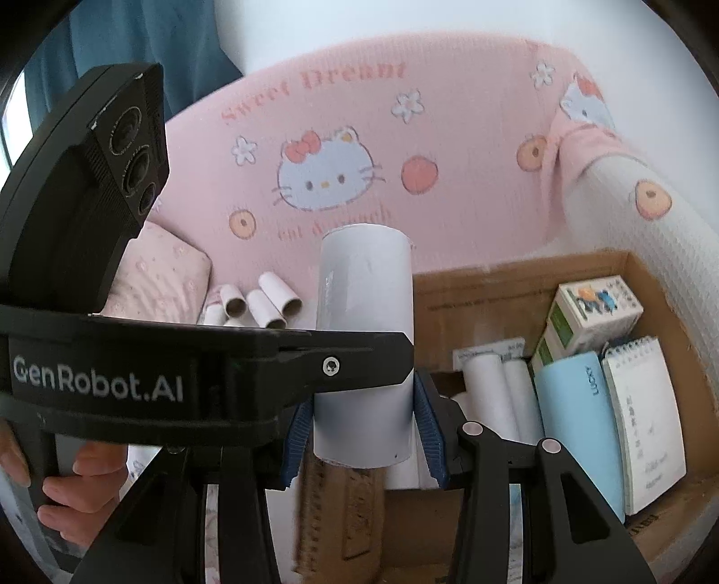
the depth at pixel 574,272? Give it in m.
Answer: 0.181 meters
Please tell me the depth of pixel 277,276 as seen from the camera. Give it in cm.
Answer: 50.8 centimeters
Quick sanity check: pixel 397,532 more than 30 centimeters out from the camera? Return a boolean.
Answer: false
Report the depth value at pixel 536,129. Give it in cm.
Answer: 32.8 centimeters
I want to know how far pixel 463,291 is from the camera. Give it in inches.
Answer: 8.0 inches
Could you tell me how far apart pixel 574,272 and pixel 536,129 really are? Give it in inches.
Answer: 12.7 inches
